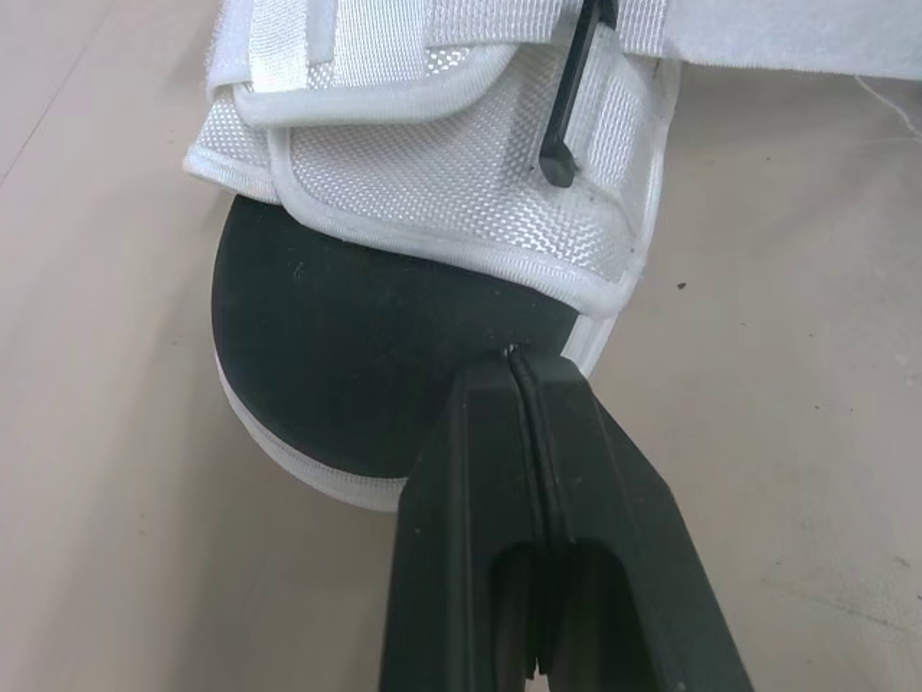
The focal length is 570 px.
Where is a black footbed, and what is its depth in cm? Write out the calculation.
Position in the image: (343, 339)
Edges: (336, 468), (405, 257)
Size in pixels = √((405 - 336)² + (468 - 257)²) = 222 px
Real size ≈ 3.9 cm
Depth = focal length × real size / size in pixels = 570 × 3.9 / 222 = 10.0 cm
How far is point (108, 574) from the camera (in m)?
0.12
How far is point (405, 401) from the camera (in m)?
0.10
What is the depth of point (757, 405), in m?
0.10
